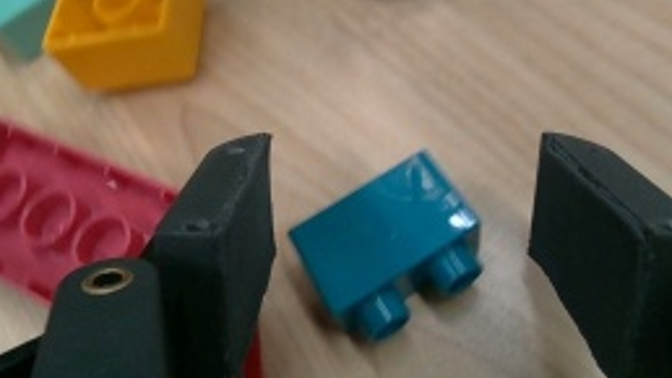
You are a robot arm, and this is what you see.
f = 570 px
Listing them right to left as the camera sees them, which should I name first, the dark teal two-stud brick at [389, 243] or the small red plastic brick at [35, 209]?
Options: the small red plastic brick | the dark teal two-stud brick
Answer:
the dark teal two-stud brick
Which side of the small red plastic brick at [35, 209], left or right from the camera's view, is farther from the dark teal two-stud brick at [389, 243] for a hand to reach in?
Options: left | right
Answer:
left
